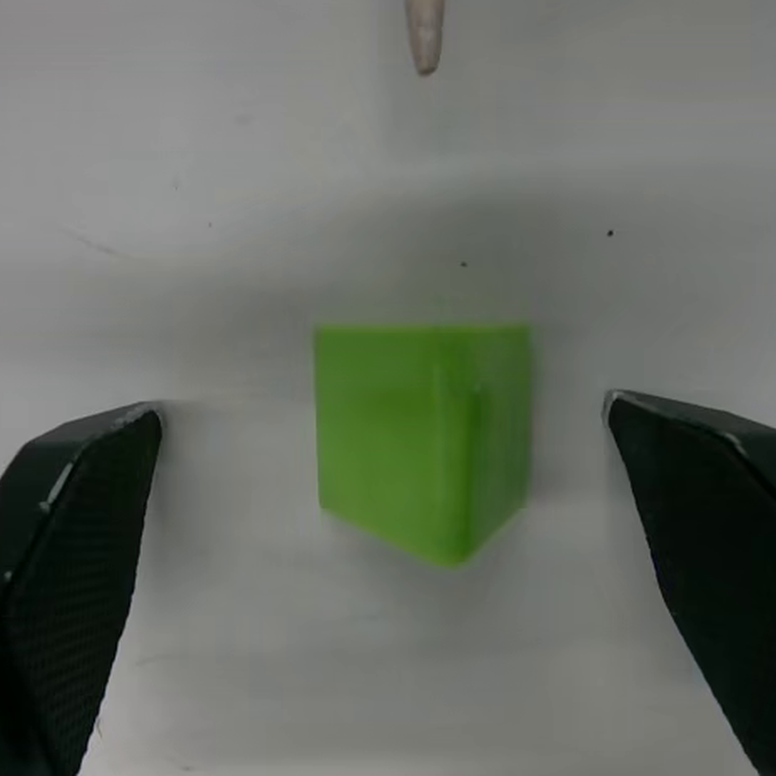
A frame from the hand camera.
required jaw opening for the lime green block at pixel [420, 407] (centimetres): 3.1
the lime green block at pixel [420, 407] camera distance (centimetres): 8.4
